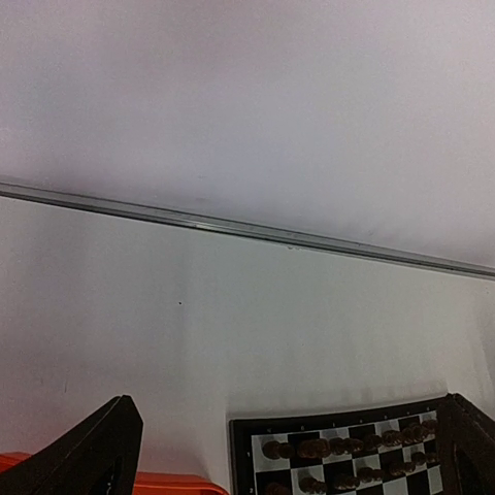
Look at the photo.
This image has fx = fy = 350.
(1) For a straight-on approach to the board seen at column 254, row 471, what lateral and vertical repositioning does the gripper need first?
Solution: 27 mm left and 188 mm down, roughly.
(2) What's the along-axis gap between the gripper tips and the board seen at column 254, row 471?
Solution: Around 80 mm to go.
